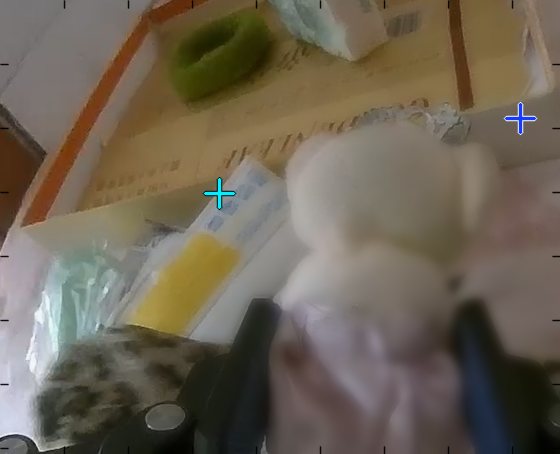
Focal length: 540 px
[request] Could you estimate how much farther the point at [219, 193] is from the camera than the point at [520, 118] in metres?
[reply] 0.035 meters
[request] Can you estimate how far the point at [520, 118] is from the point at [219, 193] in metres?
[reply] 0.113 meters
